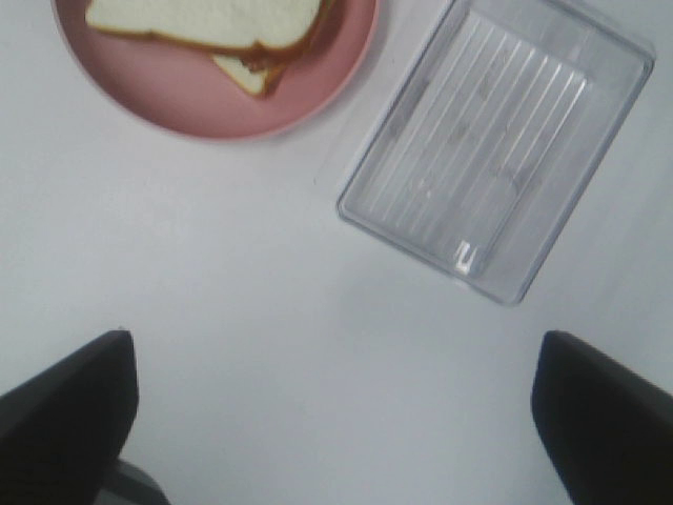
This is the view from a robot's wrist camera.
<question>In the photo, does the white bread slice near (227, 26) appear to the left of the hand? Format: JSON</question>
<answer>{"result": true}</answer>
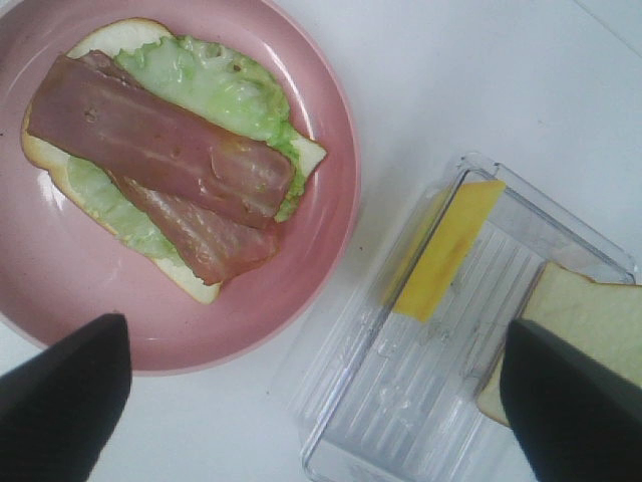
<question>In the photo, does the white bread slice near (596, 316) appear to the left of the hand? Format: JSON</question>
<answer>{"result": false}</answer>
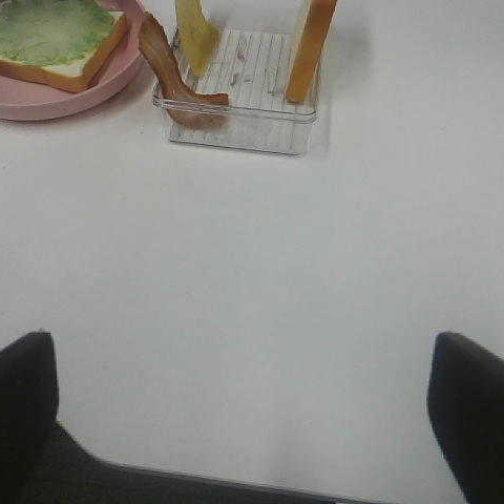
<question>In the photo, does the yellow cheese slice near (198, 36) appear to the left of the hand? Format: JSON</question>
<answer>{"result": true}</answer>
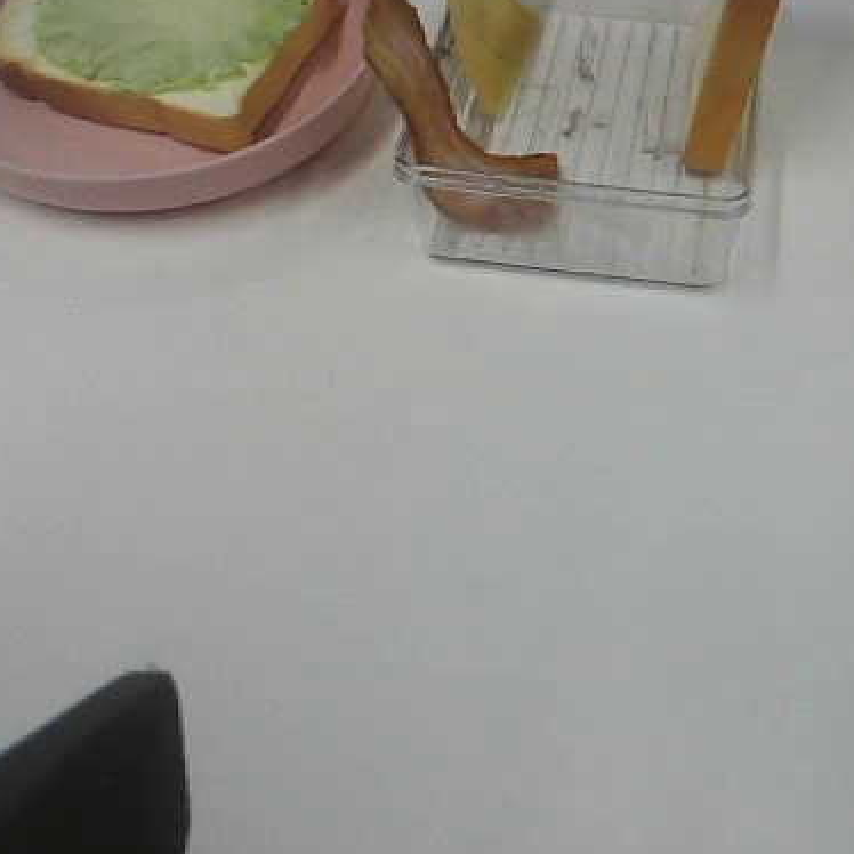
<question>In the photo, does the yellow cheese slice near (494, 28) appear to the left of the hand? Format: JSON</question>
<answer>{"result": true}</answer>
